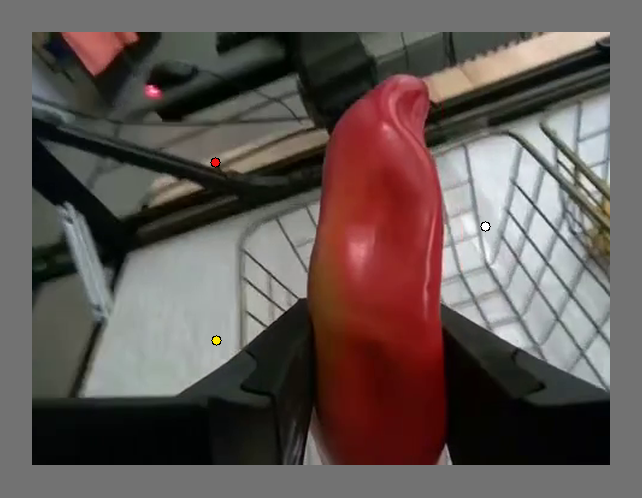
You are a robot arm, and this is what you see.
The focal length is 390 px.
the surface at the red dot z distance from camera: 62.4 centimetres.
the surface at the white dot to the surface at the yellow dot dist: 30.4 centimetres.
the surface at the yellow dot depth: 41.5 centimetres.
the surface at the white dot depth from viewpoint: 39.4 centimetres.
